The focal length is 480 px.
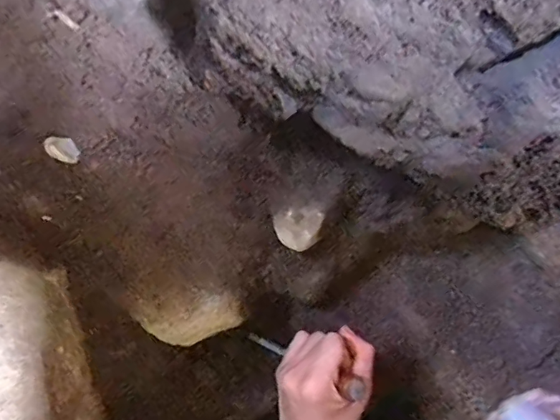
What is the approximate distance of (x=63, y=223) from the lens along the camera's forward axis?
0.447 meters

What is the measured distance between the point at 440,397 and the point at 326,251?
0.227 meters

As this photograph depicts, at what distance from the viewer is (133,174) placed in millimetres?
459

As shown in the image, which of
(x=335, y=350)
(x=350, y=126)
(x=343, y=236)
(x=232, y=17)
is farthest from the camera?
(x=343, y=236)

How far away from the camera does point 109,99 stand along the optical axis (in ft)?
1.455

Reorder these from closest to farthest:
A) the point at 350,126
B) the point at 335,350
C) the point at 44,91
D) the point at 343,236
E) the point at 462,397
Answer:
the point at 350,126
the point at 335,350
the point at 44,91
the point at 343,236
the point at 462,397

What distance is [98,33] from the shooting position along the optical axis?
1.243 ft

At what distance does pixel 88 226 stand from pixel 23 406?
17.4 centimetres

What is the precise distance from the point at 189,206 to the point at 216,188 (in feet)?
0.101

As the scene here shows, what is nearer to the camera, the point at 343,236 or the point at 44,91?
the point at 44,91

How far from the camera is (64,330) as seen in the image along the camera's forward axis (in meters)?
0.392

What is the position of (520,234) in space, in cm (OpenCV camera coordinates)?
(22.6, 2.6, 45.9)

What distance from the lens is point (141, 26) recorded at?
38.8 centimetres

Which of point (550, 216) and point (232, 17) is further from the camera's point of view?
point (550, 216)

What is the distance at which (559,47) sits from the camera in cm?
27.6

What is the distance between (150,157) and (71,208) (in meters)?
0.089

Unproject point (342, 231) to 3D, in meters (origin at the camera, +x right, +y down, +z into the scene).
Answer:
(0.061, 0.024, 0.476)

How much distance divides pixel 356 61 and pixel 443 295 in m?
0.321

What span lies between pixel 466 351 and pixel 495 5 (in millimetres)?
383

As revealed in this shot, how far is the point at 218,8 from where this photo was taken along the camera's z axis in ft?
1.027

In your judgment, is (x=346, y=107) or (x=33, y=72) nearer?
(x=346, y=107)

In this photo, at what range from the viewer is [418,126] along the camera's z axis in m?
0.338

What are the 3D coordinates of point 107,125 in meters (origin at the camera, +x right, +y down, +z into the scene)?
(-0.163, -0.077, 0.458)
